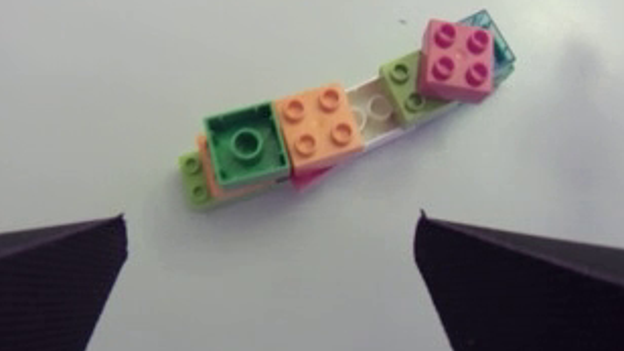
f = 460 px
- depth offset the surface at x=244, y=341 relative to the small green brick at x=240, y=145: 5.0 cm
- depth offset the surface at x=266, y=317 relative to the orange brick at x=319, y=126: 5.2 cm
- depth offset the surface at x=367, y=323 relative to the surface at x=104, y=287: 14.7 cm
- depth offset the surface at x=566, y=92 relative to the surface at x=424, y=94: 4.2 cm
